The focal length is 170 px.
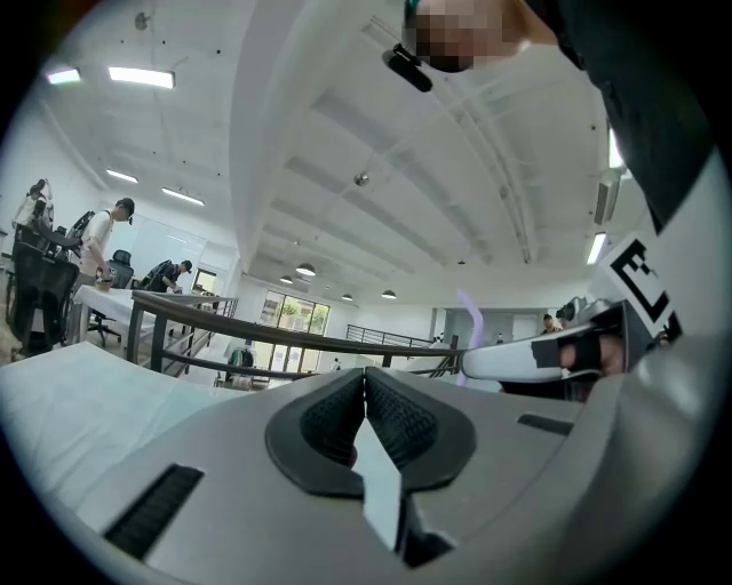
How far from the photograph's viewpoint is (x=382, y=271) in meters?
6.72

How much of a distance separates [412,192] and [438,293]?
11.618 ft

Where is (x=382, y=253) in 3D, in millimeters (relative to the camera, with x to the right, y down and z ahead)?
(635, -1150, 5555)

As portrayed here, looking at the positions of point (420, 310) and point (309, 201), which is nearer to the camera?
point (309, 201)

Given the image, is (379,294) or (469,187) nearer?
(469,187)

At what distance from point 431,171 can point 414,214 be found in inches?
47.02

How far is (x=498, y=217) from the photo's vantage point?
276.2 cm

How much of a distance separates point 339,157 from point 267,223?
330.5cm

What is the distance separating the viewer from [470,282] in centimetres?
477.0

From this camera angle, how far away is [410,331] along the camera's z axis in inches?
225.84

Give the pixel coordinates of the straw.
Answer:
[477,323]

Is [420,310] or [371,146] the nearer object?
[371,146]

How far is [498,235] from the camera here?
3.27 m

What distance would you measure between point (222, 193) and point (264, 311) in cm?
392.2

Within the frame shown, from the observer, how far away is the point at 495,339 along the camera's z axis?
461.8cm

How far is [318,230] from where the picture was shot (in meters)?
4.66

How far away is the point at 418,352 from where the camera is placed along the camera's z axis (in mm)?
1520

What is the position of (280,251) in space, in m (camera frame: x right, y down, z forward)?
(-2.942, -1.295, 5.761)
